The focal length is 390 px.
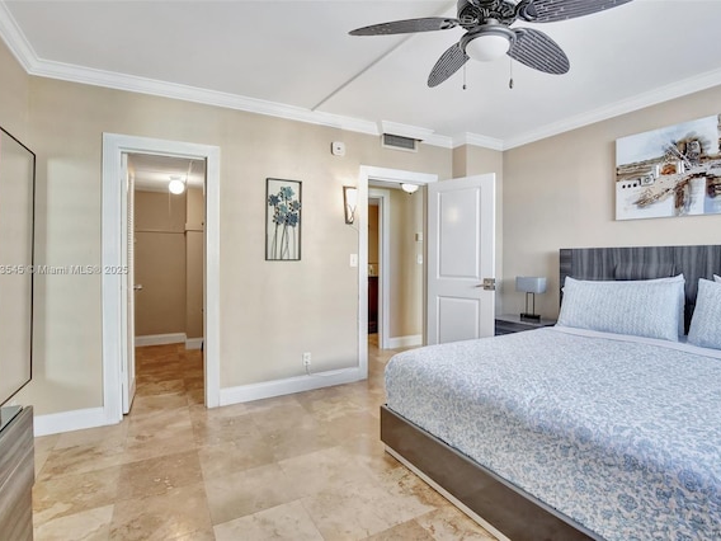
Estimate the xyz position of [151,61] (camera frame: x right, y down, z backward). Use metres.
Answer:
(-1.41, -1.41, -2.66)

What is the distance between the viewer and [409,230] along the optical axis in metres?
5.38

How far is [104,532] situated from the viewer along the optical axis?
172cm

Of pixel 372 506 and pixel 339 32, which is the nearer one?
pixel 372 506

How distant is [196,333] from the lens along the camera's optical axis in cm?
529

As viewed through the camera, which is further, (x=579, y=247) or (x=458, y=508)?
(x=579, y=247)

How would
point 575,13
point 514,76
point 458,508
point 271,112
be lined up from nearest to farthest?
point 575,13 < point 458,508 < point 514,76 < point 271,112

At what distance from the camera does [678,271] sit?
281 cm

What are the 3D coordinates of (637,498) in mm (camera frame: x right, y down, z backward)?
(839, 688, -1142)

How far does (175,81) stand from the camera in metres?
2.96

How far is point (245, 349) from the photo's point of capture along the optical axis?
10.8 ft

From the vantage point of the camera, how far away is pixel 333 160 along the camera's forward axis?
144 inches

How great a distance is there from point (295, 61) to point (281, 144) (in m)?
0.88

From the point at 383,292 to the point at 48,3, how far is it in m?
4.07

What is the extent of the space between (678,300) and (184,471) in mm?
3280

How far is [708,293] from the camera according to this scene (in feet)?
7.66

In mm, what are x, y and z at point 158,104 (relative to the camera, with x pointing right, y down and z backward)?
(-1543, -1265, -2995)

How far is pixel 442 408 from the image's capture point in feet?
6.26

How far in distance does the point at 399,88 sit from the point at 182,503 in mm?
3015

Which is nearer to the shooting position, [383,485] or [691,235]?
[383,485]

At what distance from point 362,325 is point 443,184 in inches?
64.9

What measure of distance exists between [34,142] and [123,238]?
795mm

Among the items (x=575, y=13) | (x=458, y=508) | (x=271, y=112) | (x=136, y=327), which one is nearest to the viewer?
(x=575, y=13)
